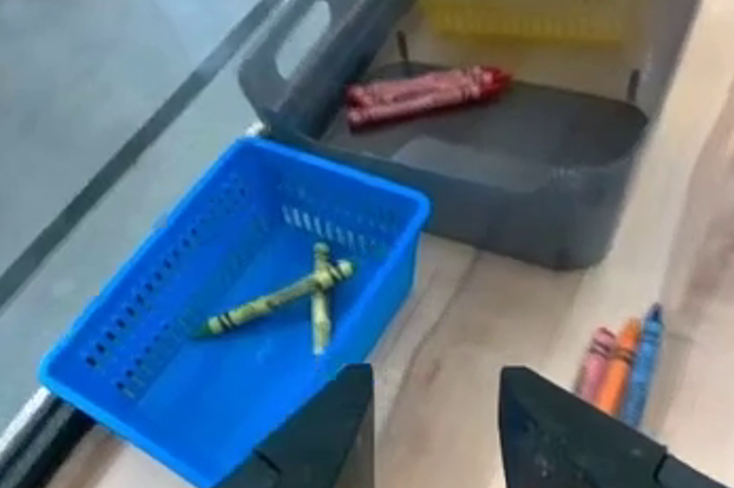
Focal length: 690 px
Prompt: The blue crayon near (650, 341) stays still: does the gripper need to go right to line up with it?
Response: yes

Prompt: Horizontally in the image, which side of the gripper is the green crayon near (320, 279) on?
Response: left

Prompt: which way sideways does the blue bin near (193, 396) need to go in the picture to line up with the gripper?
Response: right

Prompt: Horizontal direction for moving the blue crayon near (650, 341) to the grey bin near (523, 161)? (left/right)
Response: left

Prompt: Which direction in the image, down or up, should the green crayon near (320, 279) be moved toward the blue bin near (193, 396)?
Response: down

